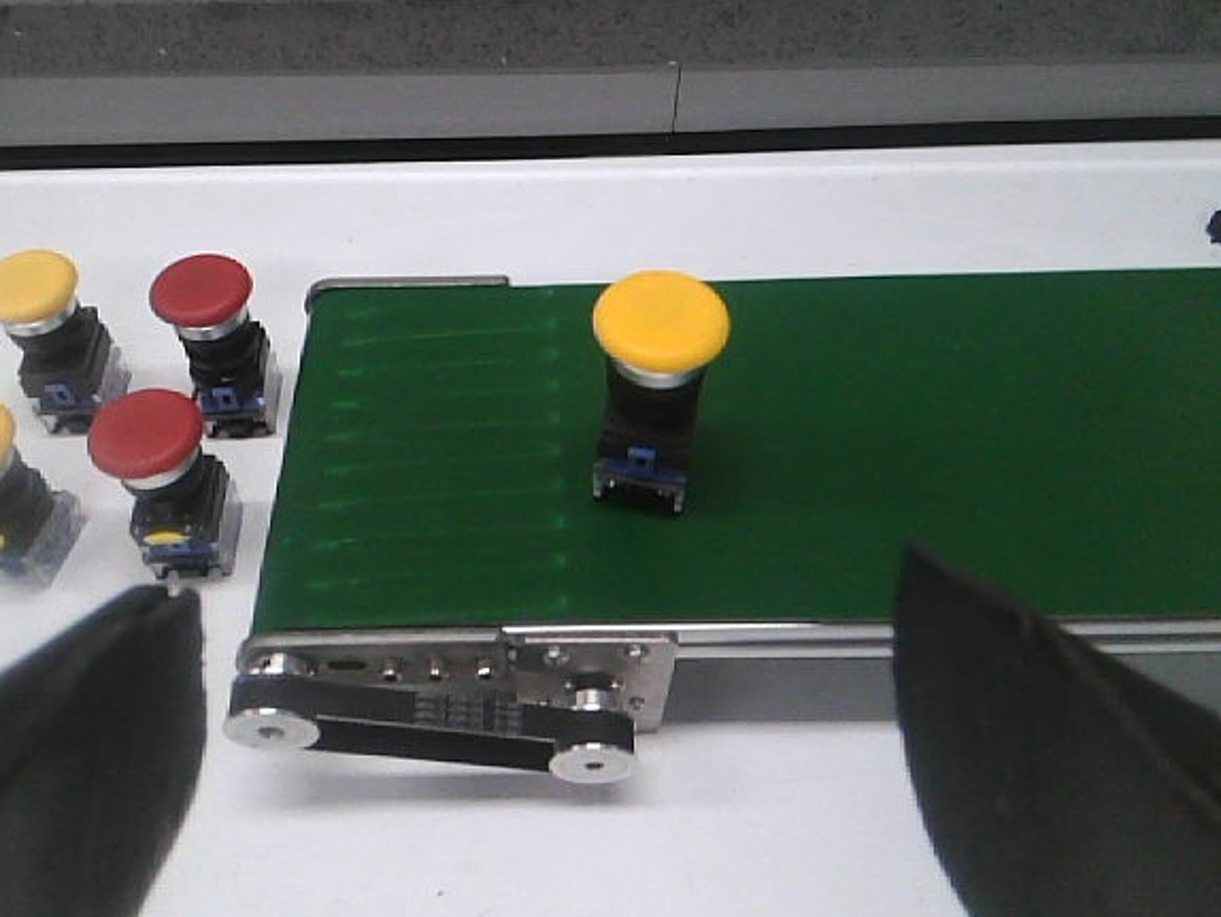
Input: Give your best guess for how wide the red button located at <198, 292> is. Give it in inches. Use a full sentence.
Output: A gripper closing on the red button located at <198, 292> needs an opening of about 1.5 inches.
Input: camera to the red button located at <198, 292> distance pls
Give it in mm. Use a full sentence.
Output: The camera sees the red button located at <198, 292> at a depth of 399 millimeters.
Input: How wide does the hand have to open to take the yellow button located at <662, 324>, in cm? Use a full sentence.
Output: Edge to edge, the yellow button located at <662, 324> spans 3.8 centimeters.
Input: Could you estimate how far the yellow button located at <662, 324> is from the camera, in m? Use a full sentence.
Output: Looking through the camera, the yellow button located at <662, 324> is about 0.295 meters away.
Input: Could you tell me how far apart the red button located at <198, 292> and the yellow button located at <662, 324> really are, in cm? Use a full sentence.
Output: The real-world distance between the red button located at <198, 292> and the yellow button located at <662, 324> is approximately 19.6 centimeters.
